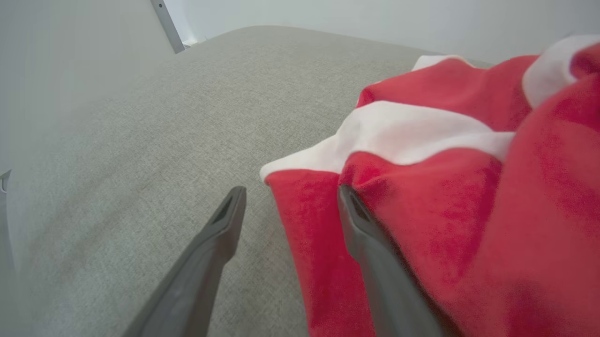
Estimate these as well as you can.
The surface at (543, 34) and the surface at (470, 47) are 8.8 centimetres apart.
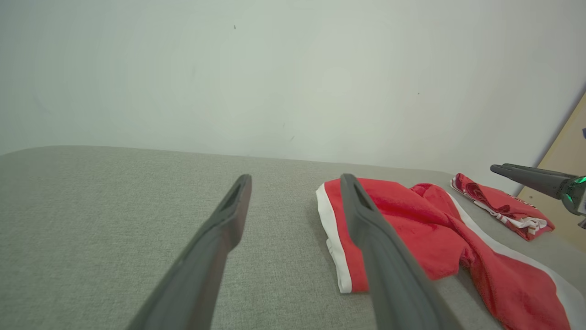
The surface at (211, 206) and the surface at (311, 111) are 40.5 centimetres apart.
